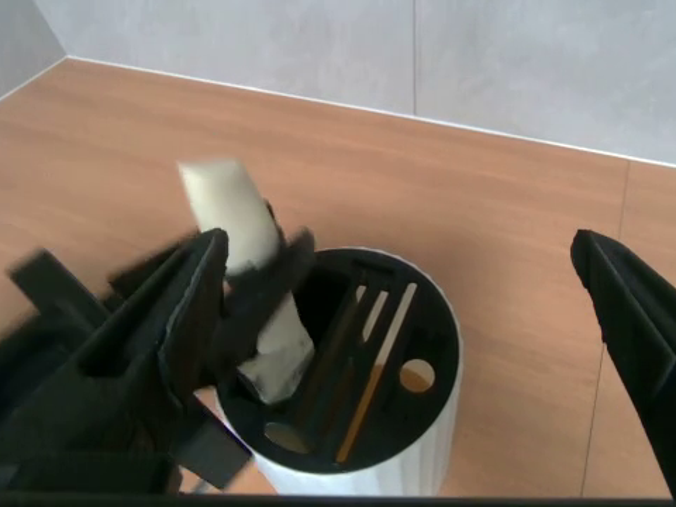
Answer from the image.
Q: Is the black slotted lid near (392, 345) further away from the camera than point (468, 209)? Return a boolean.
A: False
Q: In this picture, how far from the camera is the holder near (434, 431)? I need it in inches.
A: Around 10.1 in.
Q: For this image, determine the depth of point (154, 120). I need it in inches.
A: Around 34.1 in.
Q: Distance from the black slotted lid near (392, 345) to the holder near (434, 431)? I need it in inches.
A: Around 2.1 in.
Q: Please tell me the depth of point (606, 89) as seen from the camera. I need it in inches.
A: Around 21.8 in.
